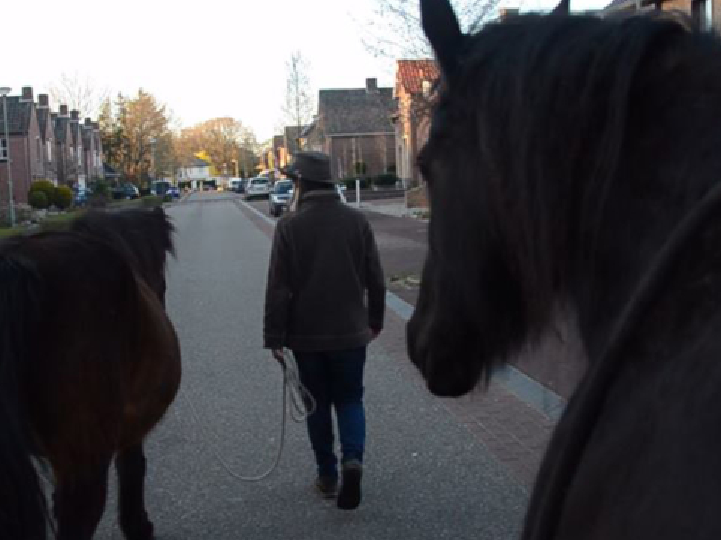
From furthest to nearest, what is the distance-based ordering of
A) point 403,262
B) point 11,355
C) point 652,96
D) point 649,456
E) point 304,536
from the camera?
point 403,262
point 304,536
point 11,355
point 652,96
point 649,456

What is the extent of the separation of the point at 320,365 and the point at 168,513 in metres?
1.26

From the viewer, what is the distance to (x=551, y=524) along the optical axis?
4.23 ft

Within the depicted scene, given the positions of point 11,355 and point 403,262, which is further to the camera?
point 403,262

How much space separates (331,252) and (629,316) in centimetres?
404

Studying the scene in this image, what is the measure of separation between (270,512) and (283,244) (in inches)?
62.7

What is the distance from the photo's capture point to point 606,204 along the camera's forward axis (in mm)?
1374

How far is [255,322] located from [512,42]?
36.7ft

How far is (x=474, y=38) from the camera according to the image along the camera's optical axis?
1635 millimetres

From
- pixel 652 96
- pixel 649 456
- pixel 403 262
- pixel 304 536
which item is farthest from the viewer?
pixel 403 262

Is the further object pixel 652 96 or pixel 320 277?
pixel 320 277

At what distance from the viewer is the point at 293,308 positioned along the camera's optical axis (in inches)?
207

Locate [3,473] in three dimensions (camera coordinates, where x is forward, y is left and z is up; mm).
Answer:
(3145, 1296, -739)

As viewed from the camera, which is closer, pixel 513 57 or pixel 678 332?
pixel 678 332

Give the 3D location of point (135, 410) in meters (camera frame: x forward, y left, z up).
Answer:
(4.15, 1.07, -0.67)

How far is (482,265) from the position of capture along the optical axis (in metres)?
1.62

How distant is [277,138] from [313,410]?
246 ft

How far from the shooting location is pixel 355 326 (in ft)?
17.2

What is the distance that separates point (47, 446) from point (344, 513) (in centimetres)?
217

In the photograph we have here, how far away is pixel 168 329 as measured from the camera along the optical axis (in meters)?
4.56

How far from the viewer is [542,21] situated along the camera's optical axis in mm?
1554

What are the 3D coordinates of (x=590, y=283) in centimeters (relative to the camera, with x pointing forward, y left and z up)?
(147, -38, -2)

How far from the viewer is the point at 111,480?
5.97 m
